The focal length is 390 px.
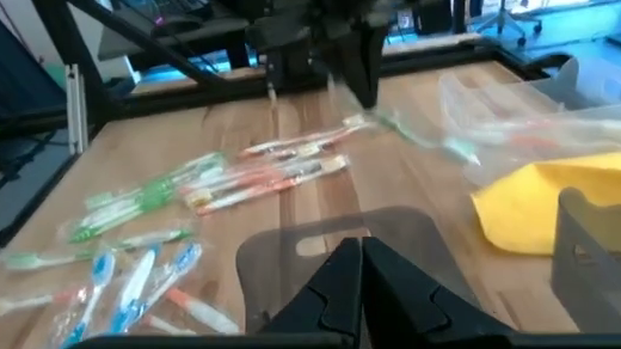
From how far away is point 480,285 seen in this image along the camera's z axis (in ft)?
1.010

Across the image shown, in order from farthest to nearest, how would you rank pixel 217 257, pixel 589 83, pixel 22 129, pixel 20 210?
pixel 22 129
pixel 20 210
pixel 589 83
pixel 217 257

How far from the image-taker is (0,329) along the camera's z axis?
346 mm

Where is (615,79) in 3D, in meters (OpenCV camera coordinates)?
(0.346, -0.108, 0.421)

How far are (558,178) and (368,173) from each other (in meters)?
0.199

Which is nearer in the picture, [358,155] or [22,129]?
[358,155]

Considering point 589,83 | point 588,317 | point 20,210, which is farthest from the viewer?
point 20,210

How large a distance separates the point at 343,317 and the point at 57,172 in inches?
25.30

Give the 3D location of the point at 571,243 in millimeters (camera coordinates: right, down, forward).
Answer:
(182, 48, 258)

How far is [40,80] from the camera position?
2864mm

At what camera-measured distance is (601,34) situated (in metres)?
3.080

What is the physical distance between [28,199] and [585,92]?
0.741 m

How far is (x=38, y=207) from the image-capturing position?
0.512 meters

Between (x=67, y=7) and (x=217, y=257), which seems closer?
(x=217, y=257)

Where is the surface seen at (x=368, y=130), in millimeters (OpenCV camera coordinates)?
(84, -63, 556)

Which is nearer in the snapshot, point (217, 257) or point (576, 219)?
point (576, 219)

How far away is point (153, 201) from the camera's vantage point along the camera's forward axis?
47.3 centimetres

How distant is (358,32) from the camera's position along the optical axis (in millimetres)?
336

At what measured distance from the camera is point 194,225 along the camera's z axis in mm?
431

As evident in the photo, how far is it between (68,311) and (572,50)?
3587 millimetres

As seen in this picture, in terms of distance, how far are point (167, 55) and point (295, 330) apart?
0.686 metres

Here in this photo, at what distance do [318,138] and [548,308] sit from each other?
0.355m

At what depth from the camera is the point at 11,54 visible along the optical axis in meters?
2.652
